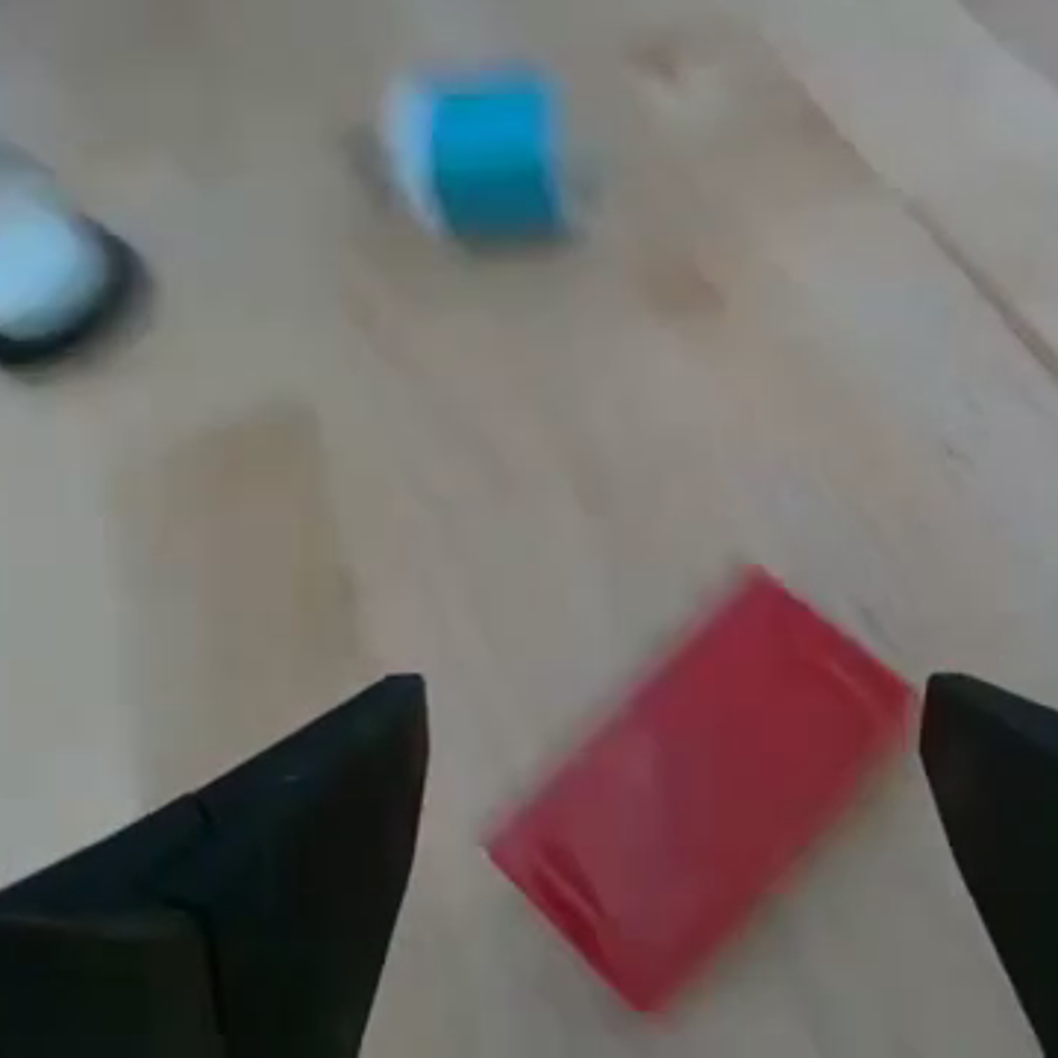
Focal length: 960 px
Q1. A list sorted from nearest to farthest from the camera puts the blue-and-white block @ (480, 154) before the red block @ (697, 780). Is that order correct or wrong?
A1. Wrong.

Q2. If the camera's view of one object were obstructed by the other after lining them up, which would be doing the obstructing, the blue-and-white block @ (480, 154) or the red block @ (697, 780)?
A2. The red block.

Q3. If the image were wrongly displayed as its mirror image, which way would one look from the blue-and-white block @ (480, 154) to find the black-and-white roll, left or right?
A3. Right.

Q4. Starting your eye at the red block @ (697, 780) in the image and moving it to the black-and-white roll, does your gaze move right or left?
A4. Left.

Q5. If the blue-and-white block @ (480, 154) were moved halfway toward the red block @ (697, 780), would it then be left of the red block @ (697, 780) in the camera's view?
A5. Yes.

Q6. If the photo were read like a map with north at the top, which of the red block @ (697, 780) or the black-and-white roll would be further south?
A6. The red block.

